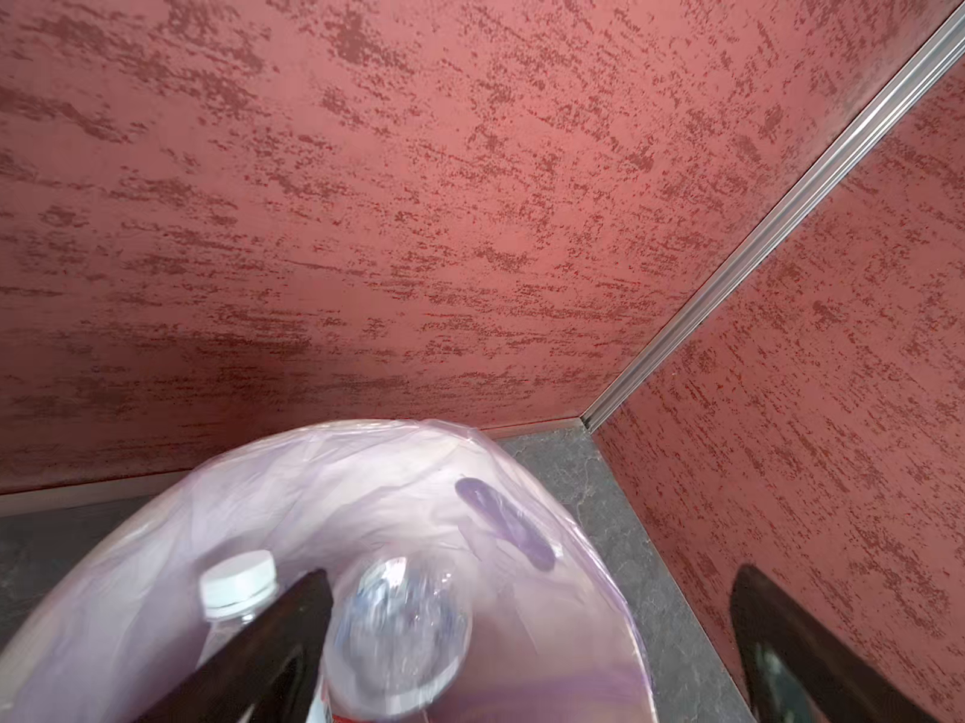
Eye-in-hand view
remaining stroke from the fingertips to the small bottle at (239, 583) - 9.4 centimetres
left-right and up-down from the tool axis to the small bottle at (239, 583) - 16.3 centimetres left / 12.2 centimetres down
